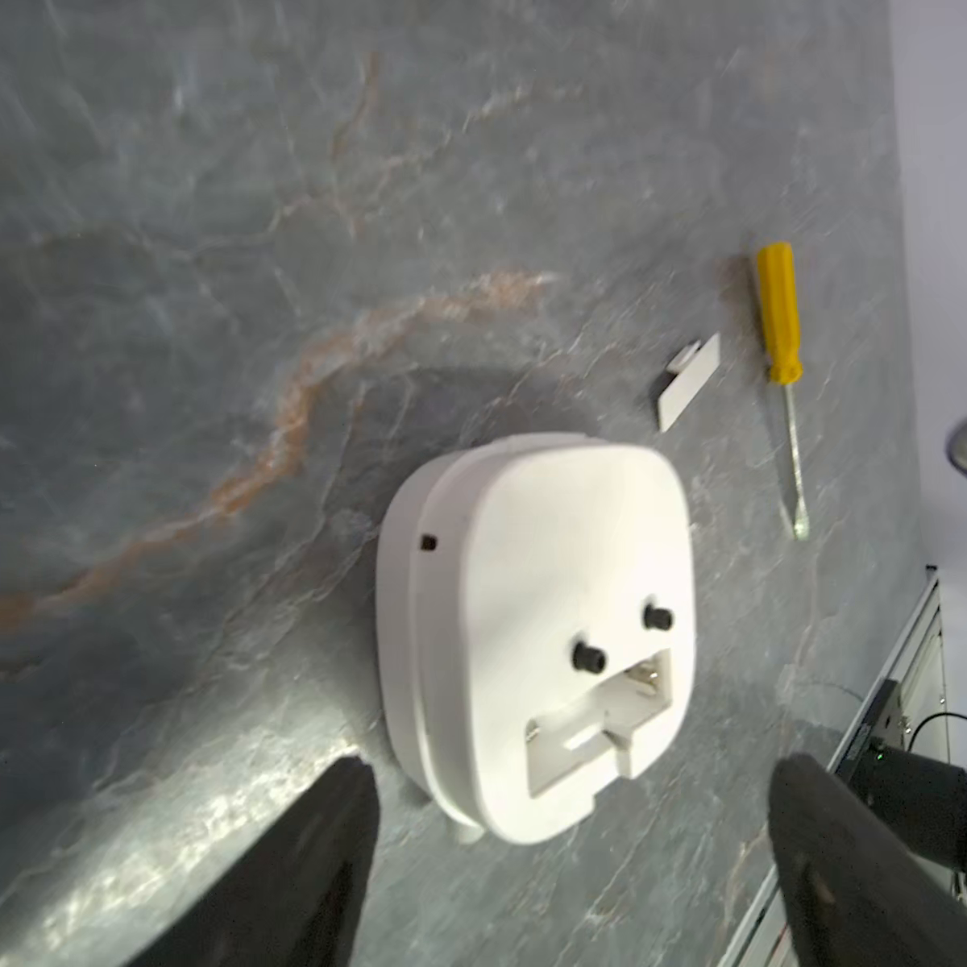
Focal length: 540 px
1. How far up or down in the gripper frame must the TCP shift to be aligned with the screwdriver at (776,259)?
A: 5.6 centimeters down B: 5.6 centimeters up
B
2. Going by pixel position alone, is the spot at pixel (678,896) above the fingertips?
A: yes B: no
B
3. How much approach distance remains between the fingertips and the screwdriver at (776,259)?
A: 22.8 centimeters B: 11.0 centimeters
A
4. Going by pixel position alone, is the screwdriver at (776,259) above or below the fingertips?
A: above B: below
A
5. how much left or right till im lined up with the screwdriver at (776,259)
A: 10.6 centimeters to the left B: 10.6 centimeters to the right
B
